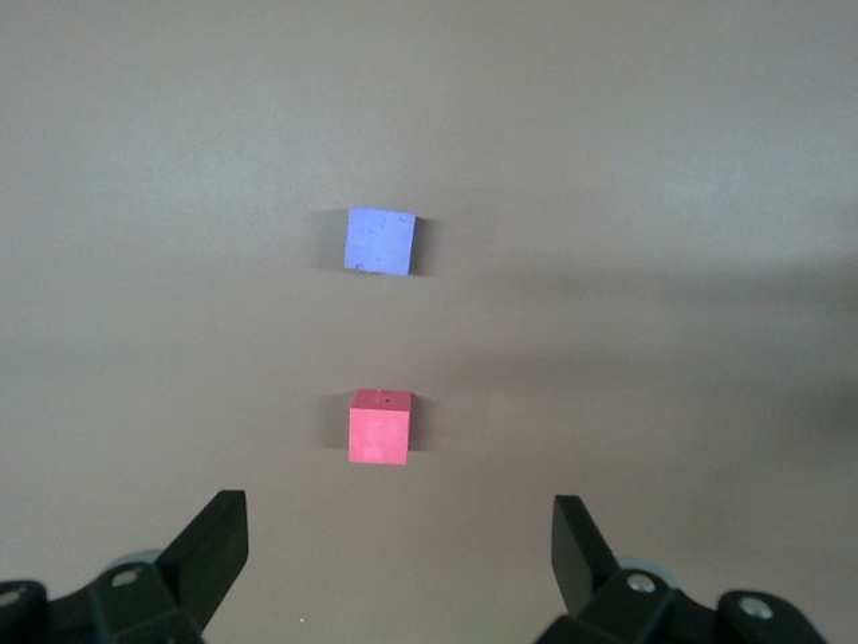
Q: Direction in the image for moving the pinkish-red cube at 381,427 to the purple-blue cube at 381,240? Answer up or down.
A: Up
Q: Say the robot moves its gripper 0.9 metres forward in the direction it's pointing. Would the fingertips end up short of where they'd be level with the pinkish-red cube at 381,427? (Y/N)
A: N
Q: In which horizontal direction in the image must the pinkish-red cube at 381,427 be moved to line up with the gripper?
A: Right
Q: Which sideways direction is toward the purple-blue cube at 381,240 for the gripper, left or right?
A: Left
